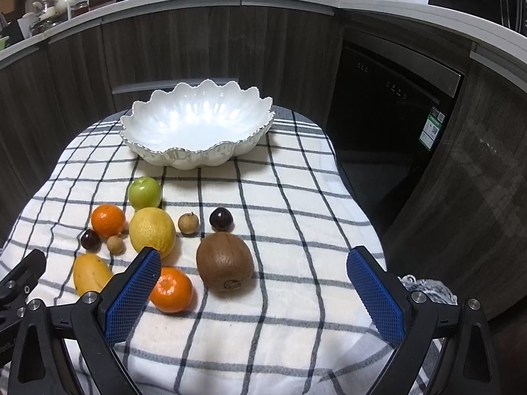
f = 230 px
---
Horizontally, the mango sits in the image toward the left.
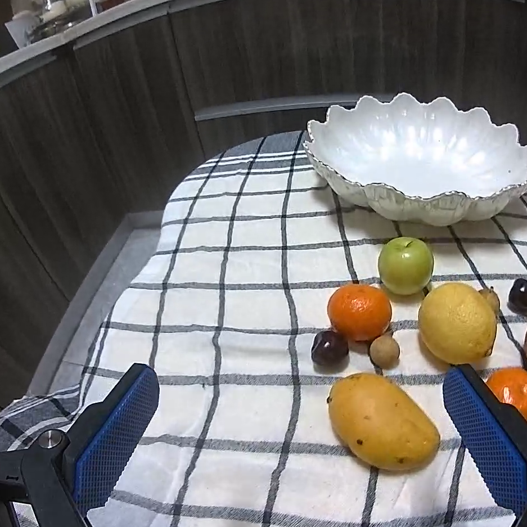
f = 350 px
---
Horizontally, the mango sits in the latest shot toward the right.
